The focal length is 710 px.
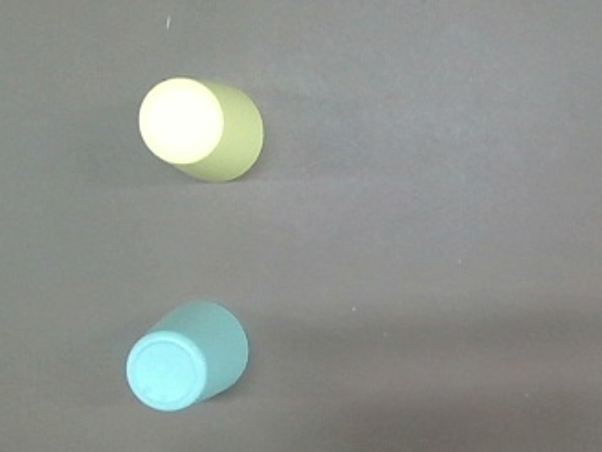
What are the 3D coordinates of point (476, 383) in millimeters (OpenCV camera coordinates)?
(140, 125, 548)

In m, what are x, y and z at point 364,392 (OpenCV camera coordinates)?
(0.051, 0.134, 0.564)

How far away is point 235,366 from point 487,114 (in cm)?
27.4

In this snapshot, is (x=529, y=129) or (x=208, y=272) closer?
(x=529, y=129)

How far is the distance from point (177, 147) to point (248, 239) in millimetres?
110

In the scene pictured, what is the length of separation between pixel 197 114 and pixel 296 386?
0.23 m

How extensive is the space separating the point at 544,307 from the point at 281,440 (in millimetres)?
237

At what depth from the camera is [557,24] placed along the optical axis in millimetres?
528

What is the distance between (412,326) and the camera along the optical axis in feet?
1.82

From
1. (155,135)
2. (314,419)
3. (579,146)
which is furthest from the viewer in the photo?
(314,419)

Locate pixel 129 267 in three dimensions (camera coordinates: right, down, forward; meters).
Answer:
(-0.134, 0.034, 0.592)

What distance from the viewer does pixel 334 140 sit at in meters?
0.56

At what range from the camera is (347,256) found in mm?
562

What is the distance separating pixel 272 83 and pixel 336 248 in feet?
0.45

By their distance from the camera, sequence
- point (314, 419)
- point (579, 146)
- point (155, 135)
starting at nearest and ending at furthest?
1. point (155, 135)
2. point (579, 146)
3. point (314, 419)

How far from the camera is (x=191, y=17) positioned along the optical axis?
57.5 centimetres

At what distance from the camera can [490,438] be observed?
0.55m

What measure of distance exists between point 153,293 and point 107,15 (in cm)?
21.7

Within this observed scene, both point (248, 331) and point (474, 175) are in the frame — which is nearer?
point (474, 175)

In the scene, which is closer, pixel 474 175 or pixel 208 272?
pixel 474 175

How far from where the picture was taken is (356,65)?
0.56m

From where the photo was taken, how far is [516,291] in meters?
0.54

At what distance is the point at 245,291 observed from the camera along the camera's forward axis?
0.58 meters
